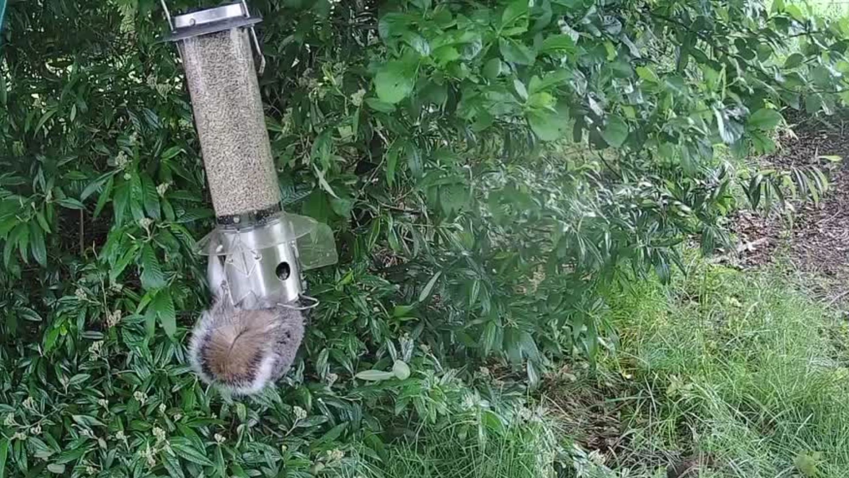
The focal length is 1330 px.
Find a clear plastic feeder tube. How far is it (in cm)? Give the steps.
Position in the image: (230, 121)
Edges: (212, 33), (249, 212)
Size in pixels = √((249 − 212)² + (212 − 33)²) = 183 px
Physical size ≈ 25.6 cm
Distance from the camera = focal length × physical size / size in pixels = 1330 × 25.6 / 183 = 186.1 cm
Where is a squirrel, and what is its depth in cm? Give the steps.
Position in the image: (244, 339)
Edges: (208, 275), (283, 375)
Size in pixels = √((283 − 208)² + (375 − 275)²) = 125 px
Physical size ≈ 16.8 cm
Distance from the camera = focal length × physical size / size in pixels = 1330 × 16.8 / 125 = 178.8 cm
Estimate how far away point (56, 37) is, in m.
2.322
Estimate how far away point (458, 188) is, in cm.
213.8
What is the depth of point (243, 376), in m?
1.763
